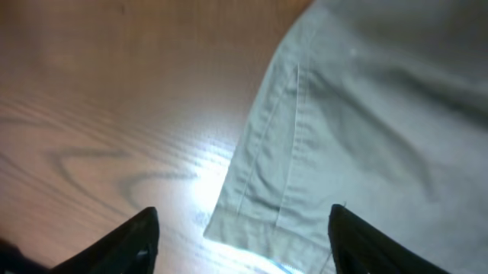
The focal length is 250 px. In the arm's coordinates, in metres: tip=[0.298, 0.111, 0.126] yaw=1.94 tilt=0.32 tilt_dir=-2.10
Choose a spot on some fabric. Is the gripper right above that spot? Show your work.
Fabric: at (364, 140)
Spot straight below the gripper: (273, 147)
Offset right in the image ≈ 0.077 m
Offset up in the image ≈ 0.011 m
Image right, in the arm's axes = (cos(yaw), sin(yaw)) = (cos(1.94), sin(1.94)) = (-0.361, 0.933)
Image up, in the arm's axes = (-sin(yaw), cos(yaw)) = (-0.933, -0.361)
Move = offset right * image right + offset up * image up = 0.077 * (-0.361, 0.933) + 0.011 * (-0.933, -0.361) = (-0.038, 0.068) m
Target = tip + move = (0.298, 0.111) + (-0.038, 0.068) = (0.260, 0.179) m
Distance to move = sqrt((-0.038)^2 + 0.068^2) = 0.078 m
Lined up (within 0.02 m)? 0.078 >= 0.02, so no
